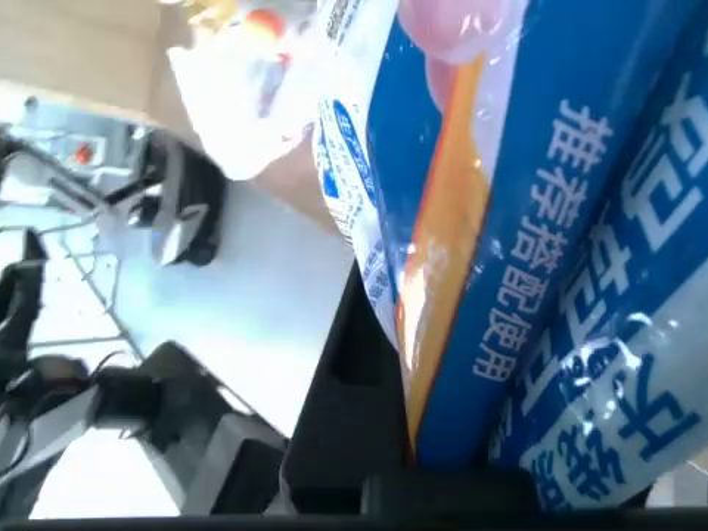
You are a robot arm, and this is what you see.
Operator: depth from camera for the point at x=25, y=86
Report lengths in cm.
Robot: 74.6
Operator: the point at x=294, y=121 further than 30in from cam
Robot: no
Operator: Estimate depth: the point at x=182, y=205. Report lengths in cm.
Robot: 201.4
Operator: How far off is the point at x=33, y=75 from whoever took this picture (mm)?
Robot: 753
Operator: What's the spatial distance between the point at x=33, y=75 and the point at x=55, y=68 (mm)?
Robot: 32
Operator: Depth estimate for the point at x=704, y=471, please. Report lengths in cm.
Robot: 26.2
